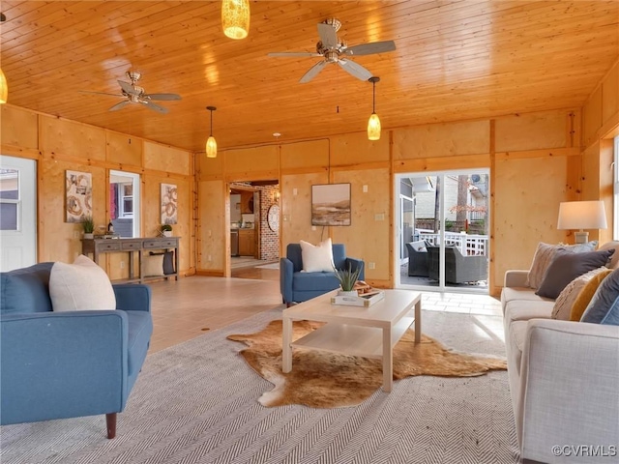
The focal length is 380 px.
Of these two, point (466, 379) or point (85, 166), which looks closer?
point (466, 379)

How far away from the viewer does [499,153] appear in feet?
19.9

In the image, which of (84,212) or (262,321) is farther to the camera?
(84,212)

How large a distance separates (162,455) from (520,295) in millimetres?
2944

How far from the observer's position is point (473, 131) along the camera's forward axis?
6.22 metres

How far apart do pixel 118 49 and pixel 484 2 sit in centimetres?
333

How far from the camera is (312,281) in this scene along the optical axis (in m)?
4.82

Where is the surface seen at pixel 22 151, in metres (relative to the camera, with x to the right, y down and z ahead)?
(-4.18, -1.18, 5.54)

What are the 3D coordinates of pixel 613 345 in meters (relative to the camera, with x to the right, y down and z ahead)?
(1.16, 0.43, 1.45)

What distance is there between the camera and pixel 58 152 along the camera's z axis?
19.8 ft

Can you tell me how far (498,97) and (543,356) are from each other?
4547mm

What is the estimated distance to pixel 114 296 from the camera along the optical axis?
2475 millimetres

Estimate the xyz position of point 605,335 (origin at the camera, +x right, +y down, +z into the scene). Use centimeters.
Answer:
(116, 41, 148)

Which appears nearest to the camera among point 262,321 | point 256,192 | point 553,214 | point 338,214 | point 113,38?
point 113,38

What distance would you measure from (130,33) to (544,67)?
166 inches

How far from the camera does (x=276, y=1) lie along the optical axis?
295cm

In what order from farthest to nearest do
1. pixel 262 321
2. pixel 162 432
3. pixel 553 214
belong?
pixel 553 214 > pixel 262 321 > pixel 162 432

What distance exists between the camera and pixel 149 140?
7.56m

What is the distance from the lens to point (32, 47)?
3717 mm

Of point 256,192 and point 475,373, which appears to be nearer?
point 475,373

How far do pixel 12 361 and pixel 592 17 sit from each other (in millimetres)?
4621

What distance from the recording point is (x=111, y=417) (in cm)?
191

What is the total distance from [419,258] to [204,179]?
498 centimetres
